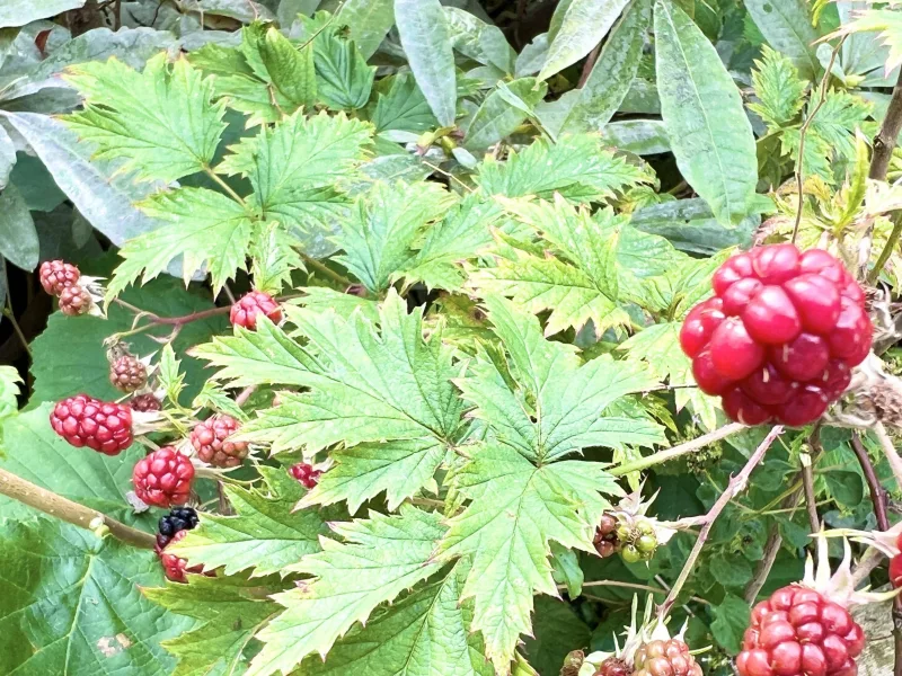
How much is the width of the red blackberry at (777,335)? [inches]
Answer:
~0.9 inches
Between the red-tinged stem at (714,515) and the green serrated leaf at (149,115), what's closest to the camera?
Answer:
the red-tinged stem
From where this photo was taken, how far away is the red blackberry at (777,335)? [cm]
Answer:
~13.6 centimetres
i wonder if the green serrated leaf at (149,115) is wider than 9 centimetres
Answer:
no
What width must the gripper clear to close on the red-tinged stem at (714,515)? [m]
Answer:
~0.002 metres
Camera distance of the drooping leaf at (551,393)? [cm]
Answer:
~19.2 centimetres
